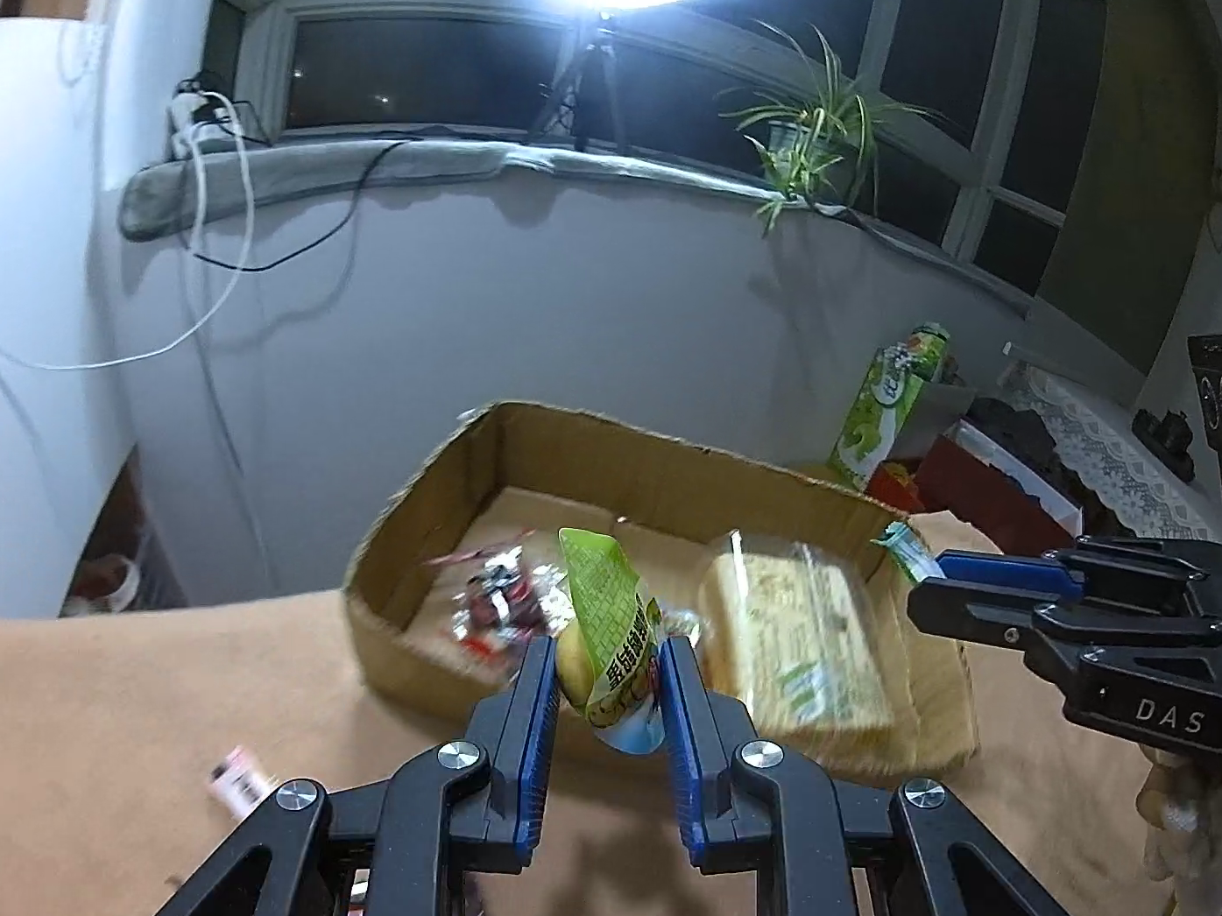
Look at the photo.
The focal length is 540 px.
To increase the gap between the green packet @ (608,649) and the potted plant @ (822,143) by moving only the green packet @ (608,649), do I sweep it right or left in the image? Answer: Left
If a spotlight sweeping sideways lit the green packet @ (608,649) first and then the potted plant @ (822,143), which way was it moving, left or right? Answer: Right
To make 'the potted plant @ (822,143) is ___ the camera than the green packet @ (608,649)' false, which would you put in the blank, closer to or farther from? Answer: Closer to
